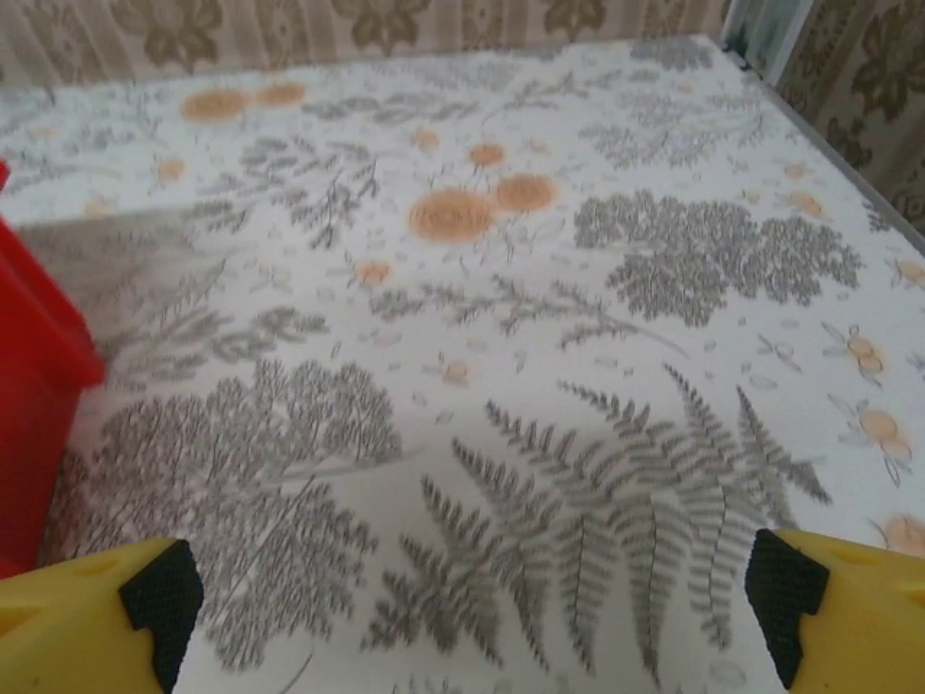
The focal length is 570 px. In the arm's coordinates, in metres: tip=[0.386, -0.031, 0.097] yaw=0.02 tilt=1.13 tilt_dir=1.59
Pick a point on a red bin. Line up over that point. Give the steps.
Red bin: pixel (49, 362)
Going straight down, the gripper lands at: (473, 663)
Error right in the picture: about -0.141 m
Error up in the picture: about 0.087 m
Picture right, in the arm's axes = (cos(yaw), sin(yaw)) = (cos(0.02), sin(0.02)) = (1.000, 0.020)
Picture up, in the arm's axes = (-sin(yaw), cos(yaw)) = (-0.020, 1.000)
Move = error right * picture right + error up * picture up = -0.141 * (1.000, 0.020) + 0.087 * (-0.020, 1.000) = (-0.143, 0.084) m
Goal = tip + move = (0.386, -0.031) + (-0.143, 0.084) = (0.243, 0.053) m
Length of the move = sqrt((-0.143)^2 + 0.084^2) = 0.166 m
Lined up already (within 0.02 m)? 0.166 >= 0.02, so no
